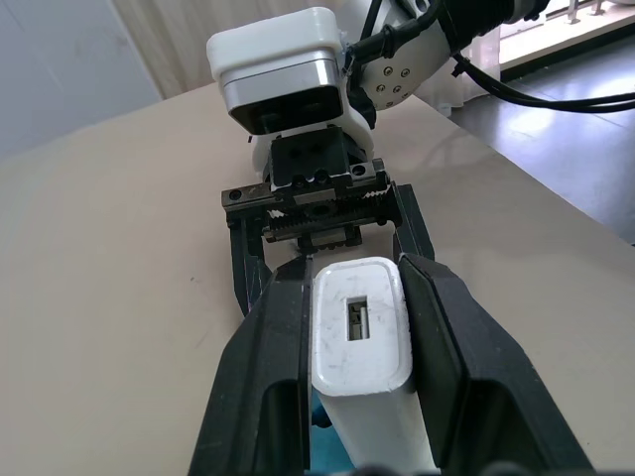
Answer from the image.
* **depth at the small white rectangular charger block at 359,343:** 83 mm
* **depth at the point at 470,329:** 67 mm
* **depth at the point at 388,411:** 80 mm
